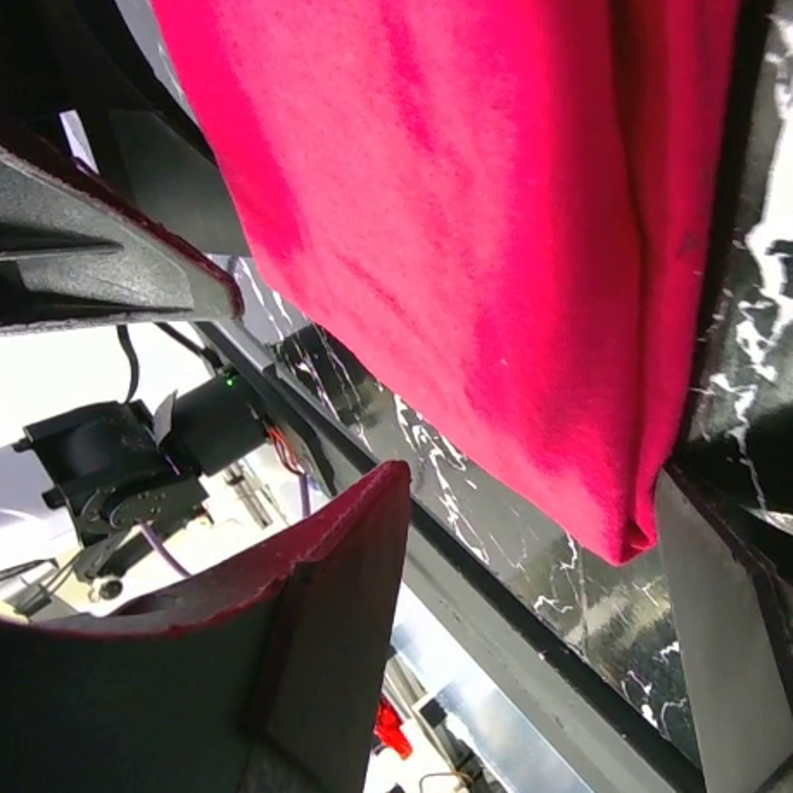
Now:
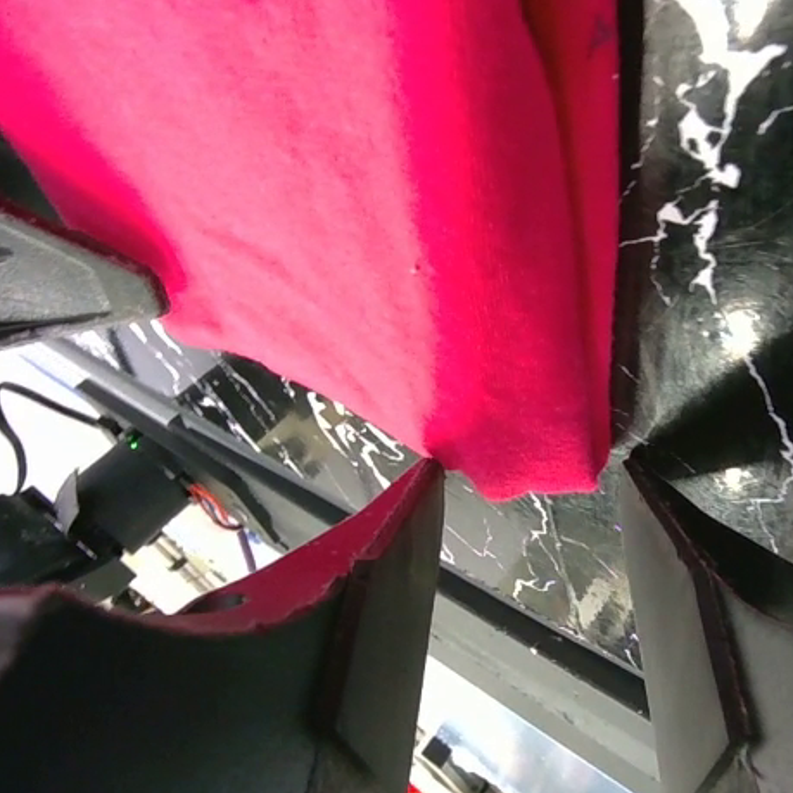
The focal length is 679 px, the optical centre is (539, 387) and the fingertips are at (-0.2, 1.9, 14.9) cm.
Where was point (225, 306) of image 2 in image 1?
[339, 309]
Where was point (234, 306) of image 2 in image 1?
[346, 312]
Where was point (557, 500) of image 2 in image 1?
[588, 549]
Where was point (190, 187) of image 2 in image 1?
[335, 223]
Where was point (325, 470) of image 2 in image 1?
[393, 454]
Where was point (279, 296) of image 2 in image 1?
[387, 321]
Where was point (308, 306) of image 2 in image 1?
[411, 338]
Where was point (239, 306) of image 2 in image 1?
[351, 313]
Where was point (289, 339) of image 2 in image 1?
[387, 353]
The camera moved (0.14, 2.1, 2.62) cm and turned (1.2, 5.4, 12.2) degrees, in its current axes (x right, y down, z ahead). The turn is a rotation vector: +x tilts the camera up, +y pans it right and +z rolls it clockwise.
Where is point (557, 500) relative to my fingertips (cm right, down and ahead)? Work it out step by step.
Match in image 1: (588, 549)
Lens distortion: small
Without the rotation = (588, 549) rotated by (-1.2, -5.4, -12.2) degrees = (559, 556)
Parallax in y = 556 − 500 = 56 px
Pixels from centre = 556 − 387 = 169 px
Depth = (focal length × move down − pixels from centre × move ahead) / parallax = (679 × 2.1 − 169 × 2.62) / 56 = (1425.9 − 442.78) / 56 = 983.12 / 56 = 17.6 cm
Right of the camera = (x − centre x) × depth / focal length = (557 − 539) × 17.6 / 679 = 0.5 cm
Down from the camera = (y − centre y) × depth / focal length = (500 − 387) × 17.6 / 679 = 2.9 cm
Offset = (right, down, depth) − fingertips = (0.5, 2.9, 17.6) − (-0.2, 1.9, 14.9) = (0.7, 1.0, 2.7) cm
Would closing now pinch that exact spot? no
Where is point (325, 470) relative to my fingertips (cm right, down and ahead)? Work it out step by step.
Match in image 1: (393, 454)
Lens distortion: small
Without the rotation = (393, 454) rotated by (-1.2, -5.4, -12.2) degrees = (344, 507)
Parallax in y = 507 − 470 = 37 px
Pixels from centre = 507 − 387 = 120 px
Depth = (focal length × move down − pixels from centre × move ahead) / parallax = (679 × 2.1 − 120 × 2.62) / 37 = (1425.9 − 314.4) / 37 = 1111.5 / 37 = 30.0 cm
Right of the camera = (x − centre x) × depth / focal length = (325 − 539) × 30.0 / 679 = -9.5 cm
Down from the camera = (y − centre y) × depth / focal length = (470 − 387) × 30.0 / 679 = 3.7 cm
Offset = (right, down, depth) − fingertips = (-9.5, 3.7, 30.0) − (-0.2, 1.9, 14.9) = (-9.3, 1.8, 15.1) cm
Would closing now pinch that exact spot? no
